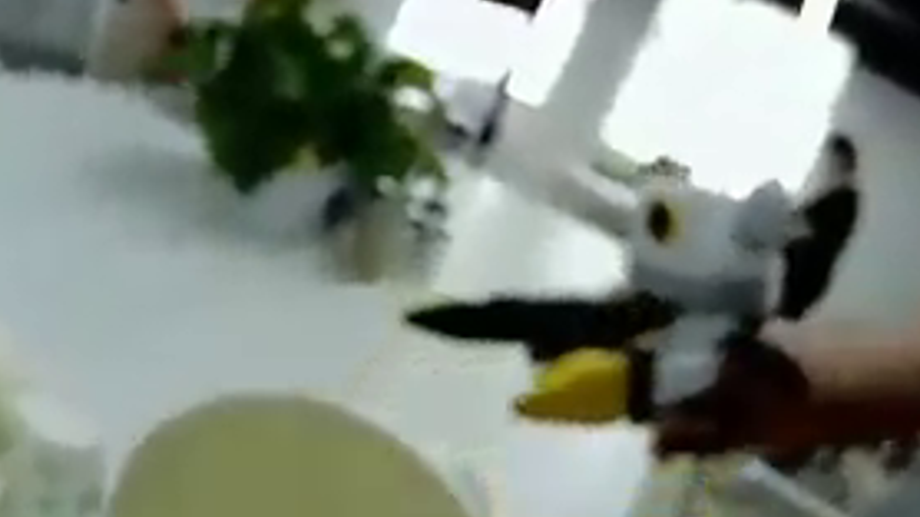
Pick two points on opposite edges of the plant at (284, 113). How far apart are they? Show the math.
True span ~ 26.5 cm
Endpoints: (211, 148), (402, 57)
Span in pixels = sqrt((402 - 211)**2 + (148 - 57)**2) = 212 px
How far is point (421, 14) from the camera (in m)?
5.267
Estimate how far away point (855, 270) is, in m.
4.556
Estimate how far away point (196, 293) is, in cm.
66.2
